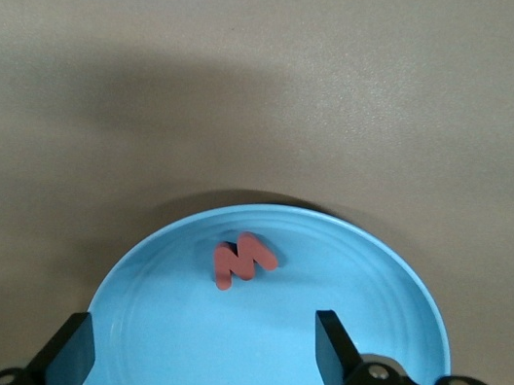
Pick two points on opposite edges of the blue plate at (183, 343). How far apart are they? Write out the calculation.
Physical size ≈ 17.7 cm
Opposite edges: (90, 307), (436, 307)
Size in the image = 436 − 90 = 346 px
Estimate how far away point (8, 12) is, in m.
0.190
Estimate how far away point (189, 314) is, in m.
0.218
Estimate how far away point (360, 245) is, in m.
0.192
